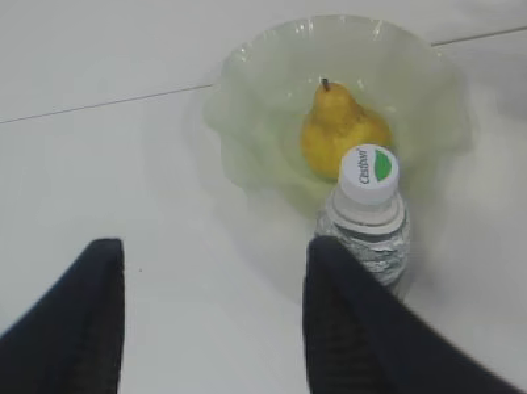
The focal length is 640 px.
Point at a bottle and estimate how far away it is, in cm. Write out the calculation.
Pixel: (364, 210)
Endpoints: (331, 194), (409, 227)
Apparent size = sqrt((409 - 331)^2 + (227 - 194)^2) = 85 px
Actual size: about 5.1 cm
Distance from the camera = focal length * actual size / apparent size = 640 * 5.1 / 85 = 38.4 cm
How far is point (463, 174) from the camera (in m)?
0.546
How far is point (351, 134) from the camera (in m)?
0.515
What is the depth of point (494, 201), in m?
0.526
